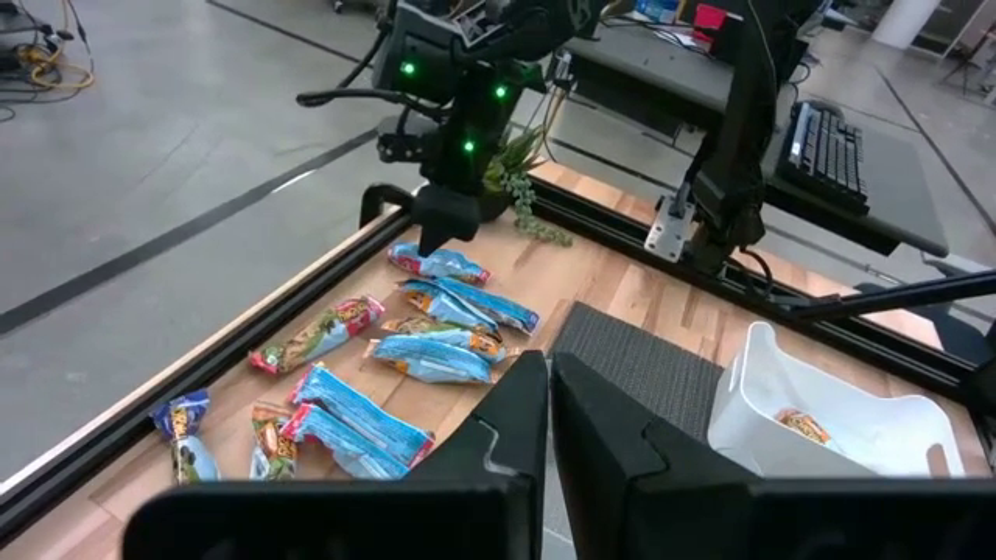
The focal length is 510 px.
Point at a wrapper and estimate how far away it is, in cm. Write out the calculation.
Position in the image: (347, 318)
Edge pixels: (262, 368), (378, 301)
Size in pixels = sqrt((378 - 262)^2 + (368 - 301)^2) = 134 px
Real size: about 12.5 cm
Depth = focal length * real size / size in pixels = 510 * 12.5 / 134 = 47.6 cm
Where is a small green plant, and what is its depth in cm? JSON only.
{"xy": [506, 176], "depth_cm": 67.0}
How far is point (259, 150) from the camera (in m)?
2.240
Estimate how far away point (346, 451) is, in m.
0.383
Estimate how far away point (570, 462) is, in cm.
8.5
